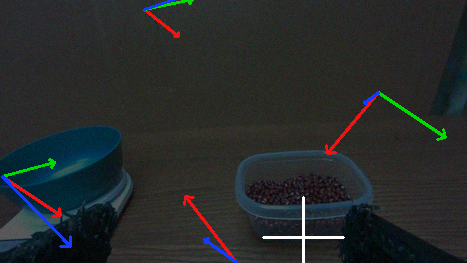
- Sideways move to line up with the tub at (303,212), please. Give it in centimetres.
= right by 7.5
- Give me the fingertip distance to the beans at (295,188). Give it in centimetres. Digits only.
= 24.6
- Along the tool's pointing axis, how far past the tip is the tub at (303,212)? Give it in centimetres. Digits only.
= 12.1
